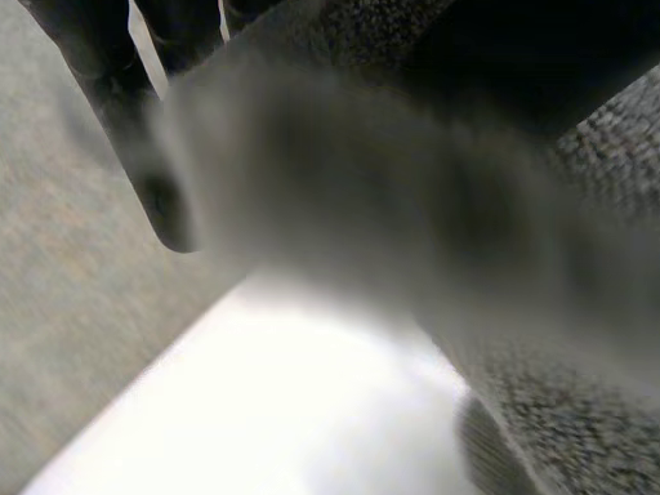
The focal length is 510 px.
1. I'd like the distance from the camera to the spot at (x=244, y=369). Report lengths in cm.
That's 51.7 cm.
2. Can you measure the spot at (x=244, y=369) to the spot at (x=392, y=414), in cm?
Straight line: 18.2 cm.
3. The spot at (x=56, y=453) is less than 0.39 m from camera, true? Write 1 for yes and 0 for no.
0
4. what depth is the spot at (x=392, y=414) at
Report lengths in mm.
The spot at (x=392, y=414) sits about 396 mm away.
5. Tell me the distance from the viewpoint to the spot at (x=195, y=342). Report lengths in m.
It's 0.601 m away.
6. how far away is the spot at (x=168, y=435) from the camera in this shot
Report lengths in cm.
I'd say 49.7 cm.
